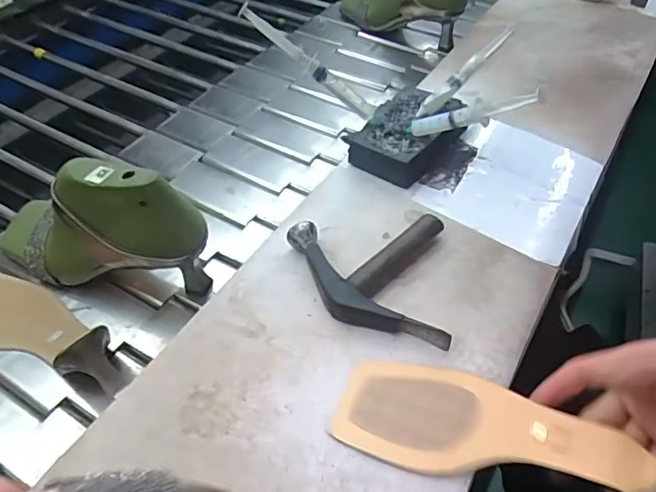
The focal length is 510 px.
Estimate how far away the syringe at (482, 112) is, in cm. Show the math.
Opposite edges: (407, 131), (541, 96)
Actual size ≈ 13.1 cm
Size in pixels = sqrt((541 - 407)^2 + (131 - 96)^2) = 138 px
Distance from the camera = focal length * actual size / size in pixels = 510 * 13.1 / 138 = 48.4 cm
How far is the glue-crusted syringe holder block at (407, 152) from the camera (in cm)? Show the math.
Opposite edges: (427, 93), (355, 167)
Actual size ≈ 11.3 cm
Size in pixels = sqrt((427 - 355)^2 + (167 - 93)^2) = 103 px
Distance from the camera = focal length * actual size / size in pixels = 510 * 11.3 / 103 = 56.0 cm
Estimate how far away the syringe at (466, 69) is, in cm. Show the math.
Opposite edges: (418, 118), (509, 27)
Actual size ≈ 14.0 cm
Size in pixels = sqrt((509 - 418)^2 + (118 - 27)^2) = 129 px
Distance from the camera = focal length * actual size / size in pixels = 510 * 14.0 / 129 = 55.3 cm
